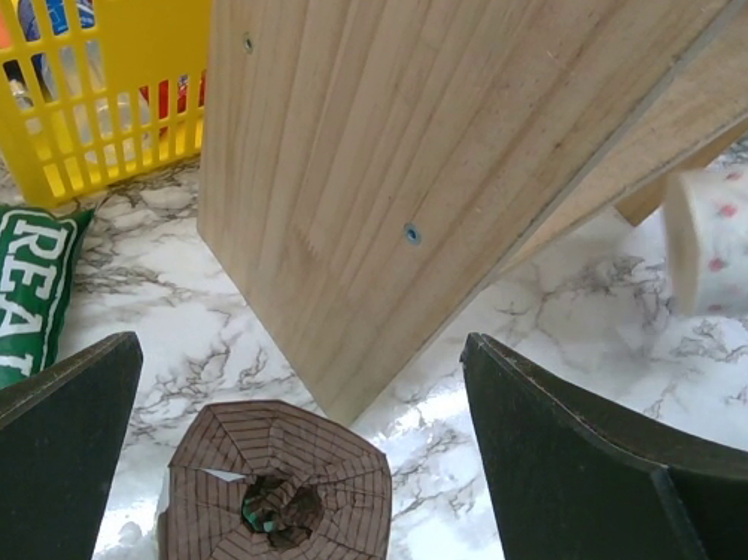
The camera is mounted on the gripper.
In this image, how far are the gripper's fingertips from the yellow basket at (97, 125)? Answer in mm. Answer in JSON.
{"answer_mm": 308}

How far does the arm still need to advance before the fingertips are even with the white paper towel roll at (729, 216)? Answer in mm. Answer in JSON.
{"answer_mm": 189}

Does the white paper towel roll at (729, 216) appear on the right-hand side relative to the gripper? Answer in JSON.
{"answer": true}

